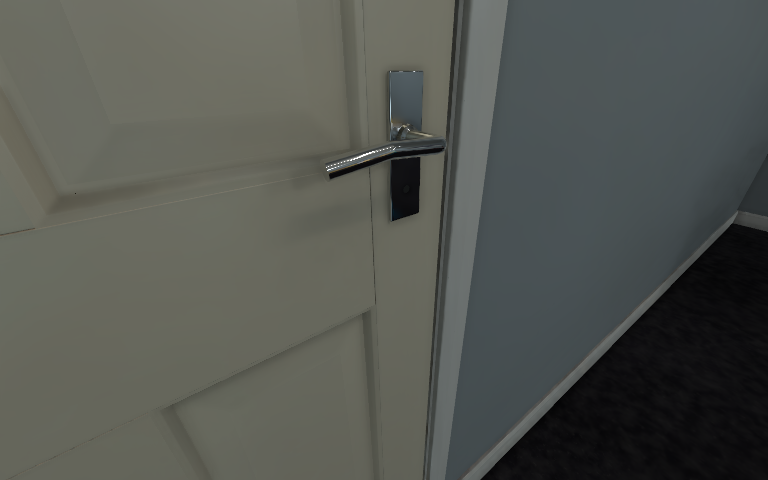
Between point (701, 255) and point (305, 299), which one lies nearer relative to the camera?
point (305, 299)

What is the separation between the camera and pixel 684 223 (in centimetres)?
136.7

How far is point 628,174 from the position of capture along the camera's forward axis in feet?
2.42

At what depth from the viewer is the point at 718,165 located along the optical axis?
132.3 cm

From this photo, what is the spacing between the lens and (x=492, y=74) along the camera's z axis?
1.118 feet

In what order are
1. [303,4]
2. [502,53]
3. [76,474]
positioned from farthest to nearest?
[502,53], [76,474], [303,4]

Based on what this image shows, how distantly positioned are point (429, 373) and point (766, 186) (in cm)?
317.8

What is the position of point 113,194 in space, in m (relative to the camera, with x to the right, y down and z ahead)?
(-0.182, -0.031, 0.211)

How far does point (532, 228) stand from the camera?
55.9cm

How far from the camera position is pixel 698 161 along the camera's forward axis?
42.98 inches

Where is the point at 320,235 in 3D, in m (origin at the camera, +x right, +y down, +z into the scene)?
(-0.063, -0.004, 0.309)

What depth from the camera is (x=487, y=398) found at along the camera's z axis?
29.62 inches

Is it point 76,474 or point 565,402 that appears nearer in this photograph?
point 76,474

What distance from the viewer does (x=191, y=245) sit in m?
0.24

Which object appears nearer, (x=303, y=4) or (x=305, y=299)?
(x=303, y=4)

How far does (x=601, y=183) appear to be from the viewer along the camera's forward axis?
665 mm

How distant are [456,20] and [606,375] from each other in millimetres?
1448

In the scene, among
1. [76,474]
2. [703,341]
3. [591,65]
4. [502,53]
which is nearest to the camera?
[76,474]

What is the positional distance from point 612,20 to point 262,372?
672mm

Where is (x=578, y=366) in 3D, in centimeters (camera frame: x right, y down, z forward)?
(72.3, 47.0, 116.6)

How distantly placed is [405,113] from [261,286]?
216 millimetres

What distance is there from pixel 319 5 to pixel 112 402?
35.5cm

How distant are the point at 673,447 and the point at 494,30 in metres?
1.38
